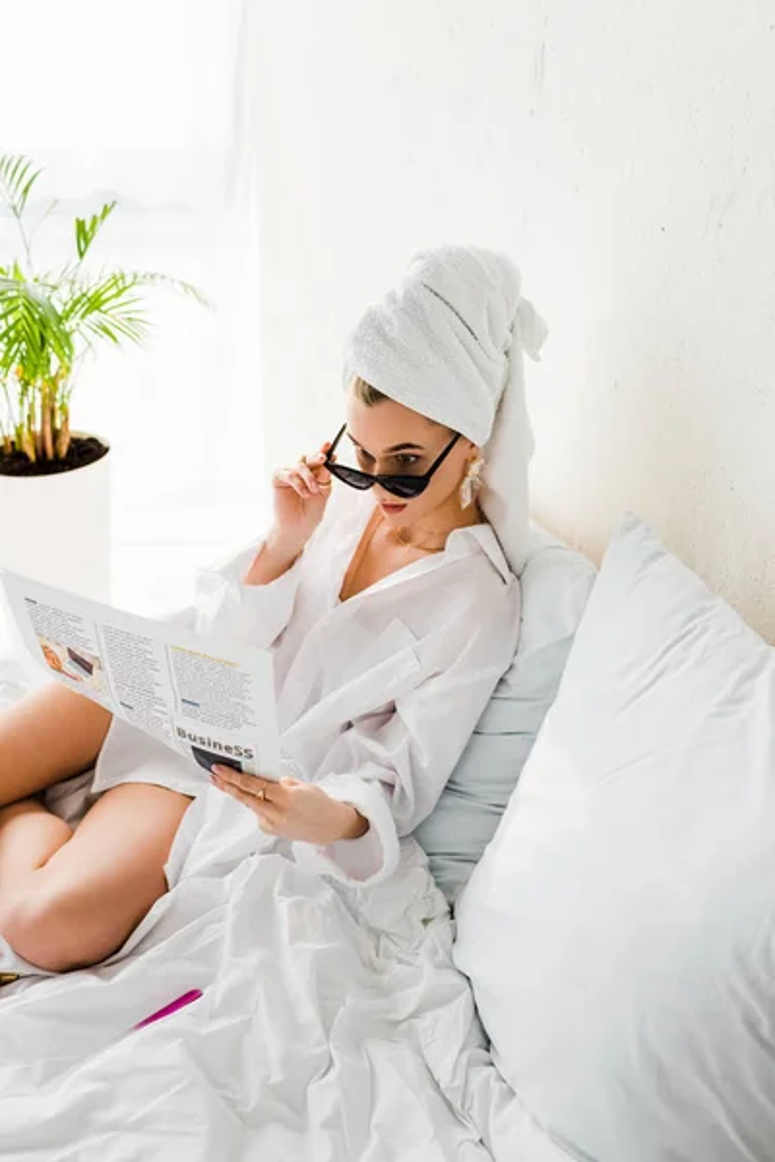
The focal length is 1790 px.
- Depth reading at the gray pillow located at <508, 711>?
(A) 2.37 m
(B) 4.56 m
- (A)
- Given the surface at <642, 33> and the surface at <53, 502>, return the one farther from the camera.
(A) the surface at <642, 33>
(B) the surface at <53, 502>
- (B)
- Which is nearer to us in this shot, the surface at <504, 742> or the surface at <609, 949>?
(A) the surface at <504, 742>
(B) the surface at <609, 949>
- (B)
- From the camera, how far is the black sunglasses located at <384, 481>?
(A) 4.57 m
(B) 2.32 m
- (B)
- Find the depth of the white towel wrapped on head.
(A) 2.30 m
(B) 4.72 m
(C) 1.12 m
- (A)
